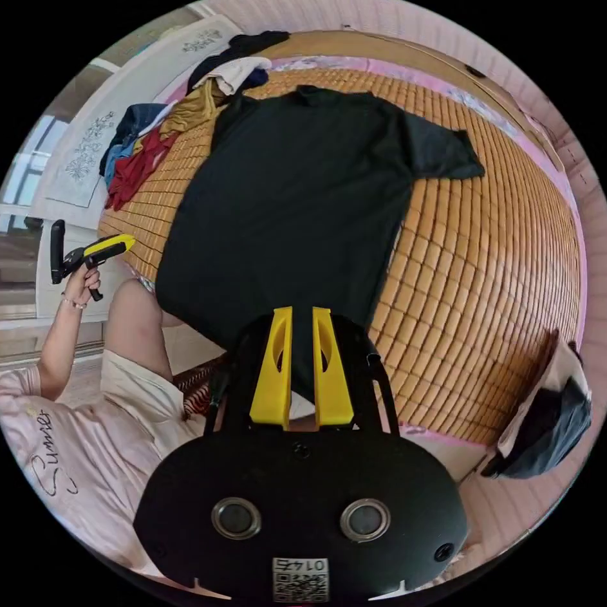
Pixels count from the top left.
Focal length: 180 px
the camera and the spot at 376,232 less than 3.8 inches apart? Write 1 for yes and 0 for no. 0
What is the distance between the camera and the spot at 426,291 (inches)? Roughly is fine. 8 inches
Which of these two is further from the camera: the spot at 327,400, the spot at 424,409? The spot at 424,409
How distant is the spot at 327,400 from the spot at 365,261 (inches)? Roughly is fine. 8 inches
What's the as-the-crow-flies distance from the spot at 409,241 to the spot at 424,409 (inches)? Roughly is fine. 10 inches
